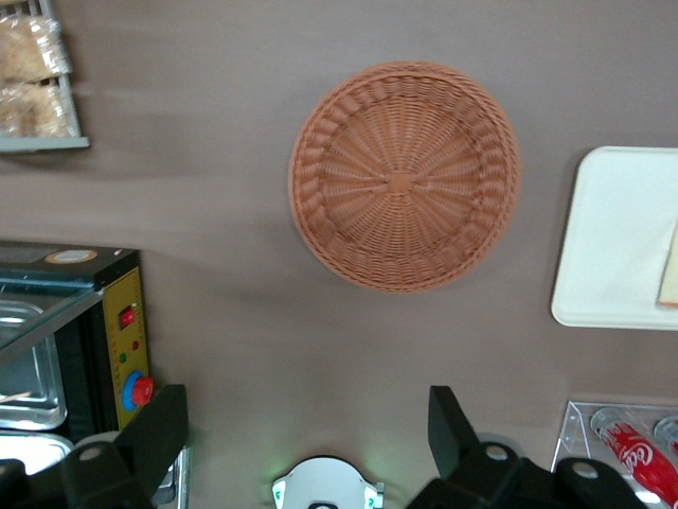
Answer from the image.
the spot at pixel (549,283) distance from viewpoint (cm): 61.7
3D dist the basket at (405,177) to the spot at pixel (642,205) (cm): 34.1
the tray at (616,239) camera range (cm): 59.3
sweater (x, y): No sweater visible
